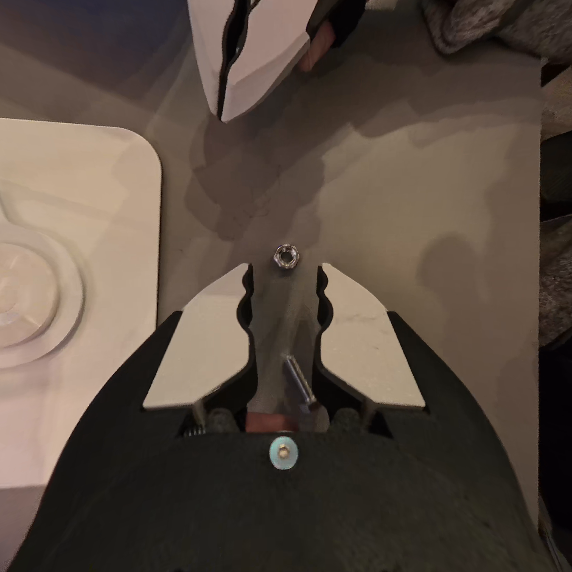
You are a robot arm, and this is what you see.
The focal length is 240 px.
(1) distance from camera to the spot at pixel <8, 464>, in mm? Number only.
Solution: 143
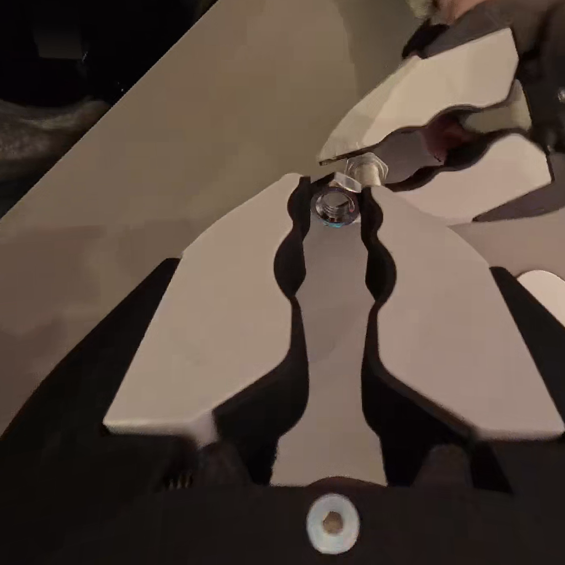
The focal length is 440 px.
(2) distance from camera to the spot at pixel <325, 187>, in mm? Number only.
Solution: 135
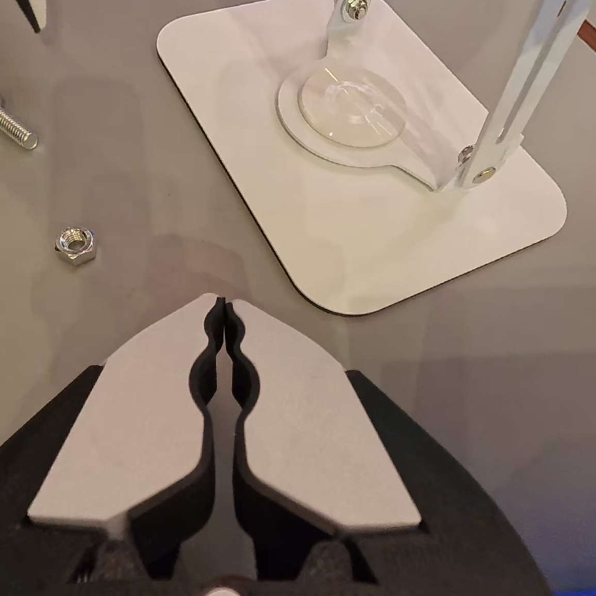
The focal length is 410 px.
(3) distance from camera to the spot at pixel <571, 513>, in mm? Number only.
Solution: 183
